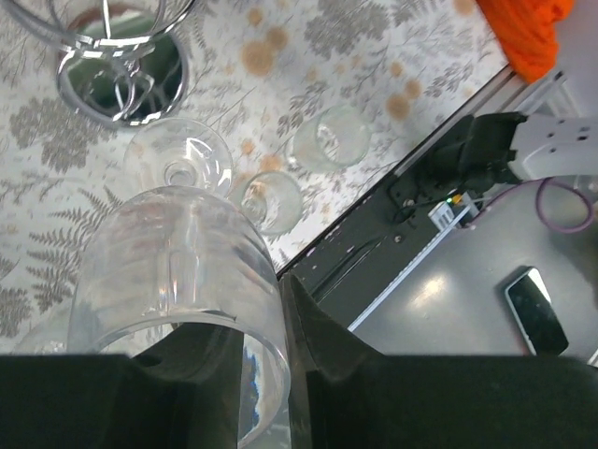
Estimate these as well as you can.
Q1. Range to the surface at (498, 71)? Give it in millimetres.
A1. Around 680 mm

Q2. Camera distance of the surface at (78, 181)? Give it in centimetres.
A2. Around 44.4 cm

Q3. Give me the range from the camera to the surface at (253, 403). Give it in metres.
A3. Around 0.123 m

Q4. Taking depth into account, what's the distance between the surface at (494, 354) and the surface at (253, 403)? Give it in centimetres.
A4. Around 65.7 cm

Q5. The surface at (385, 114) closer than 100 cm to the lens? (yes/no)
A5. Yes

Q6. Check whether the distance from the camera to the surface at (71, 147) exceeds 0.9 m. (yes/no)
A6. No

